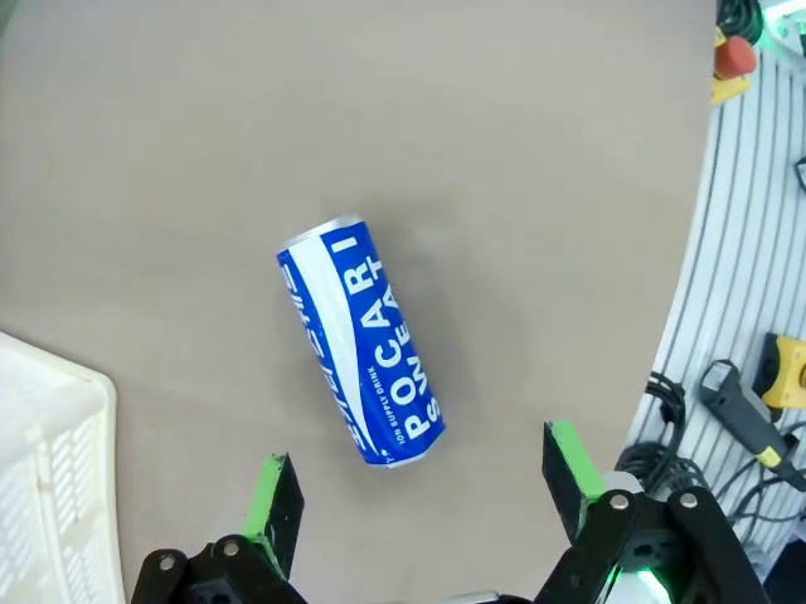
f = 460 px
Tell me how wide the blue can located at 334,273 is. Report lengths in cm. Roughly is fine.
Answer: 5
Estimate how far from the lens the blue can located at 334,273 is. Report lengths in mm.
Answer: 223
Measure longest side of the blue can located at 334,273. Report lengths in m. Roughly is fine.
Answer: 0.13
